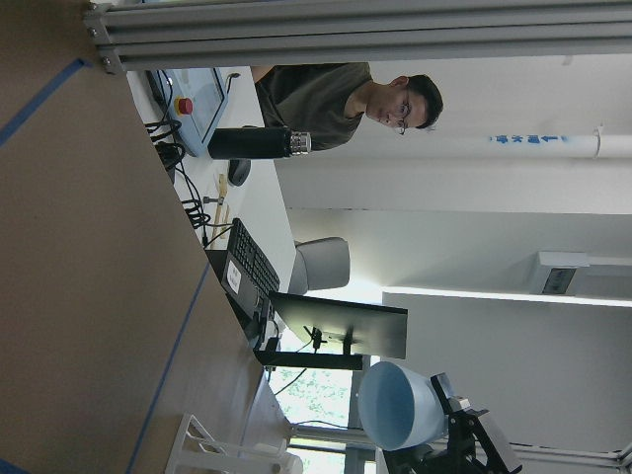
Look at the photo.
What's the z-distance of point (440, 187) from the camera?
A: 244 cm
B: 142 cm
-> A
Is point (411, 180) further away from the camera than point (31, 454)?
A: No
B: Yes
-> B
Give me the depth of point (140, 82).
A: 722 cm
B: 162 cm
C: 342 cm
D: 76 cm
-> D
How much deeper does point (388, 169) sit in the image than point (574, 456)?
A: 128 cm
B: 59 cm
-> A
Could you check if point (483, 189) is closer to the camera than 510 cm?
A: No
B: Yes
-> B
